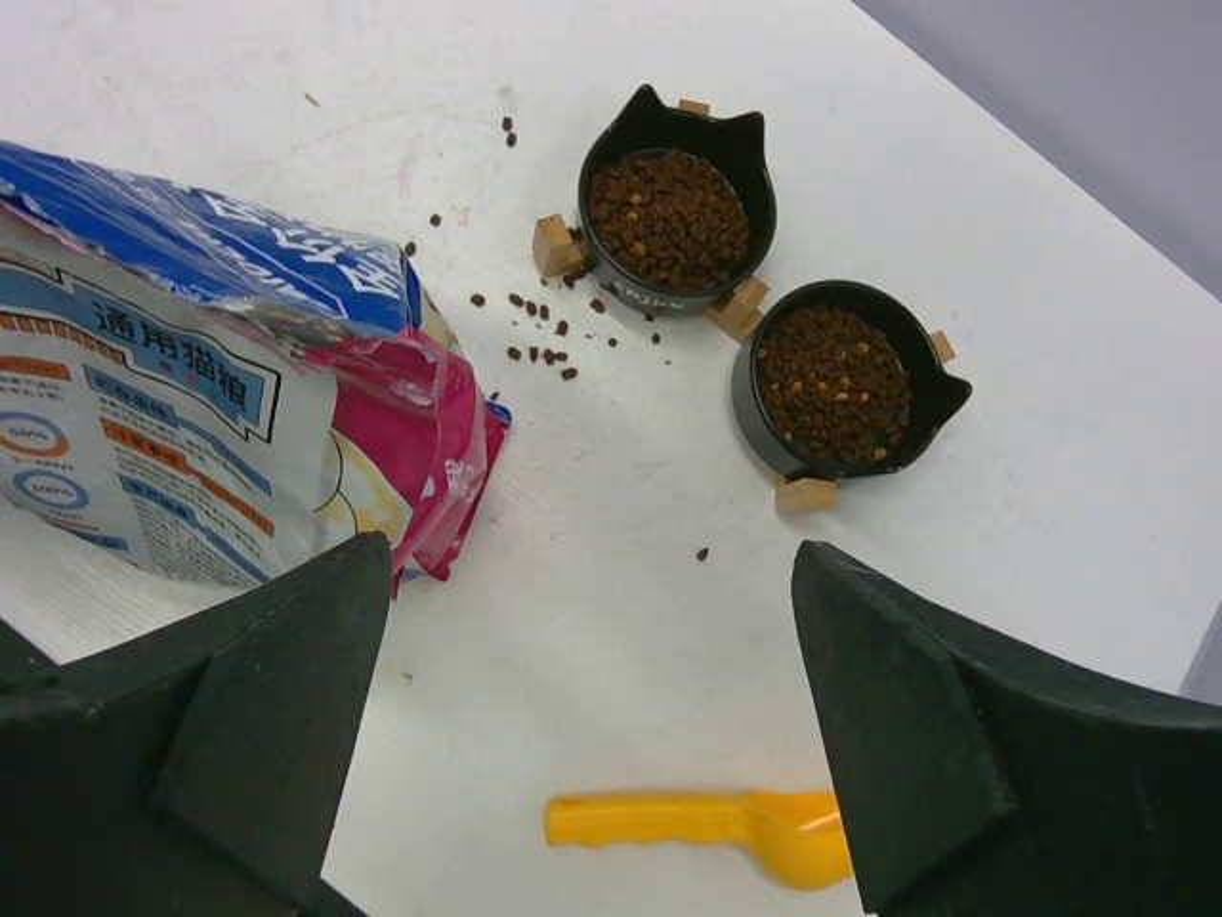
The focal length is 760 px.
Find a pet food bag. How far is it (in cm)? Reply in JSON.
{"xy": [239, 390], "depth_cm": 20.3}
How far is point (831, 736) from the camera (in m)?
0.124
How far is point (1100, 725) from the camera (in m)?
0.058
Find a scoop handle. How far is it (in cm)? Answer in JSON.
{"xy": [613, 816], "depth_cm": 40.7}
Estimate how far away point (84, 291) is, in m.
0.196
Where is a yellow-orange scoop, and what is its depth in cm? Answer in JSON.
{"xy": [791, 831], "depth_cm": 39.4}
